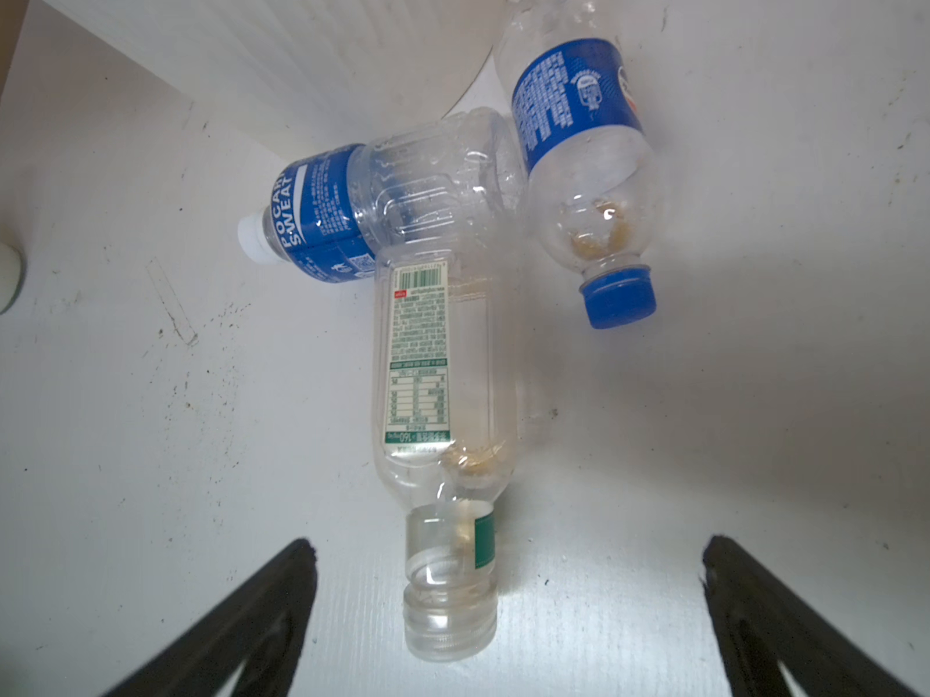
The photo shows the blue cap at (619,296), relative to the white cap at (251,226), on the right.
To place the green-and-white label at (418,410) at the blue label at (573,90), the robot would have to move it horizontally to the right in the image.
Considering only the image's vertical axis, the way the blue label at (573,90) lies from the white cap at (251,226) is up.
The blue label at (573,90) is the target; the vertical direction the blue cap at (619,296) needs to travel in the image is up.
